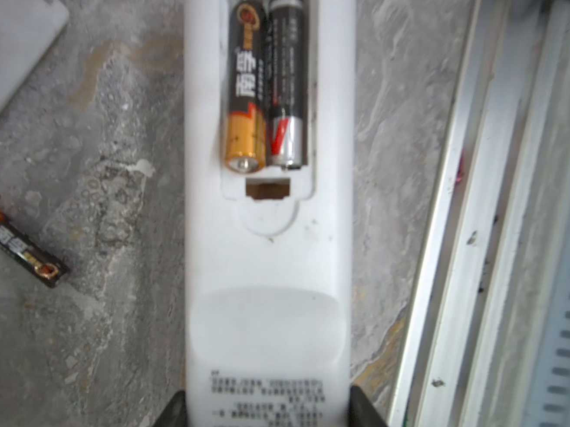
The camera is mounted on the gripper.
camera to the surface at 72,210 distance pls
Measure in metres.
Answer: Looks like 0.12 m.
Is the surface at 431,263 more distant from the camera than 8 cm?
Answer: yes
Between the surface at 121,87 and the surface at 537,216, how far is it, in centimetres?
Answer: Roughly 23 cm in a straight line.
